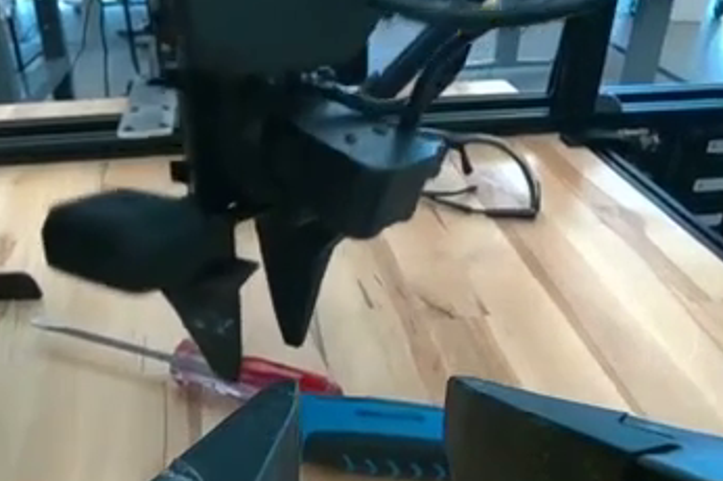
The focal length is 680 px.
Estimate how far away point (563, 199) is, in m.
0.561
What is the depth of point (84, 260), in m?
0.254
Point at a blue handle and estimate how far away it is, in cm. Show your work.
Location: (368, 436)
Opposite edges: (370, 475), (377, 398)
Apparent size = √((377 - 370)² + (475 - 398)²) = 77 px
Real size ≈ 3.5 cm
Distance = focal length · real size / apparent size = 680 · 3.5 / 77 = 30.9 cm
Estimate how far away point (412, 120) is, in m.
0.287
